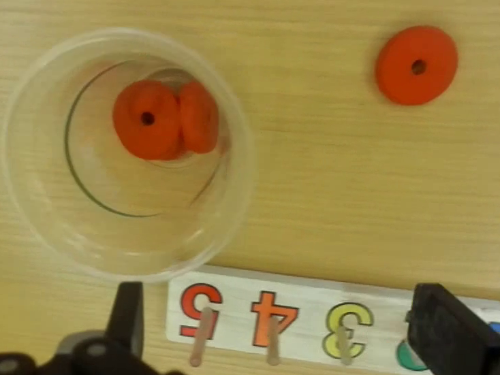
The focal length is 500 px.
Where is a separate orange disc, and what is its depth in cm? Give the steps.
Position in the image: (401, 77)
Opposite edges: (414, 26), (419, 104)
Size in the image = √((419 - 414)² + (104 - 26)²) = 78 px
Real size ≈ 3.7 cm
Distance from the camera = focal length × real size / size in the image = 500 × 3.7 / 78 = 23.7 cm
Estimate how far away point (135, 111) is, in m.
0.247
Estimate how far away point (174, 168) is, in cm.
29.2
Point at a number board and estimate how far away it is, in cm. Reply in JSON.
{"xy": [308, 324], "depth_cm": 31.0}
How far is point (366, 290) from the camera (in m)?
0.297
